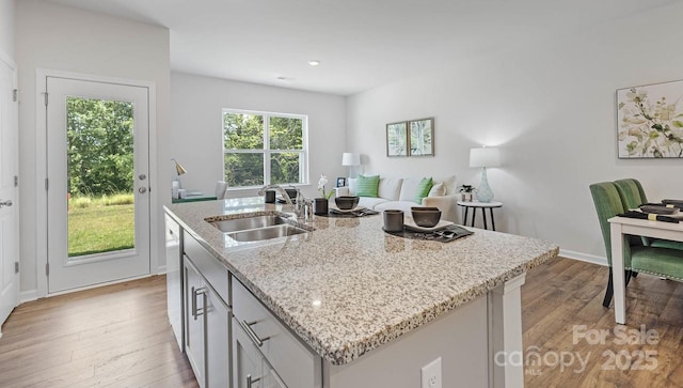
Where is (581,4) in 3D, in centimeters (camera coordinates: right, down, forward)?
(218, -172, 294)

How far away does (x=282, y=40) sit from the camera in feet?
12.0

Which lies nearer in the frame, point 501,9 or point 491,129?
point 501,9

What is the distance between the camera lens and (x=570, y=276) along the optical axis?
311 centimetres

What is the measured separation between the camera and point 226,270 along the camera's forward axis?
1.09m

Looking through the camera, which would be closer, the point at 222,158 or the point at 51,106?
the point at 51,106

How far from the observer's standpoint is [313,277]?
2.75ft

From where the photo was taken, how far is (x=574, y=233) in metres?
3.63

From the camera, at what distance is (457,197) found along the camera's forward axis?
4.32m

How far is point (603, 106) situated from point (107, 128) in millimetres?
5001

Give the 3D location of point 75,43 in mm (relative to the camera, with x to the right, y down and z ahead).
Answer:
(-2453, -1386, 2973)

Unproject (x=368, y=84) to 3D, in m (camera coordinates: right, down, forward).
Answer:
(0.49, -1.96, 5.80)

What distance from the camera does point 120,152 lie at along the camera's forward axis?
3.18 metres

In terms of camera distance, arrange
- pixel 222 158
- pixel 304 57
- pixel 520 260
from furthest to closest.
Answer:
1. pixel 222 158
2. pixel 304 57
3. pixel 520 260

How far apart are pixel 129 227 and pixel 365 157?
423 centimetres

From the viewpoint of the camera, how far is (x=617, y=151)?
3.27 metres

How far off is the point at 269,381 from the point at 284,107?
560cm

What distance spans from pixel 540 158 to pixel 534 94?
2.54 ft

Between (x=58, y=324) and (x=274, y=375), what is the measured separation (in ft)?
8.39

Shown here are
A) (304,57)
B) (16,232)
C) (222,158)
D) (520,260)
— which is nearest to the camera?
(520,260)

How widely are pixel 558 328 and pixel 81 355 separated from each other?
305cm

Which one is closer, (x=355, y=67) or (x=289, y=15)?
(x=289, y=15)

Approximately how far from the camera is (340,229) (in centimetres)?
143
